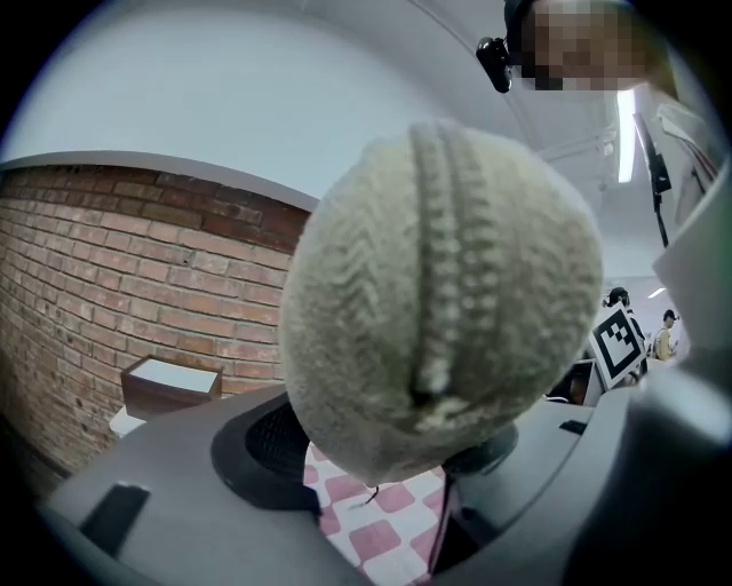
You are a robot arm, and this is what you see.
Depth reading at point (247,347)? In mm, please.
=> ~452 mm
Looking at this photo, what's the depth of point (315,319)? In mm, please.
=> ~61 mm
camera to point (262,379) distance pls
In mm, please.
=> ~468 mm
Depth estimate for point (245,356), please. In mm, please.
=> ~447 mm
Are the camera and point (223,379) separated by more than 200 mm? True or false?
=> true
Say how far point (223,379) is from point (230,230). In mm, please.
=> ~454 mm
Let me know the depth of point (230,230). In mm, please.
=> ~432 mm
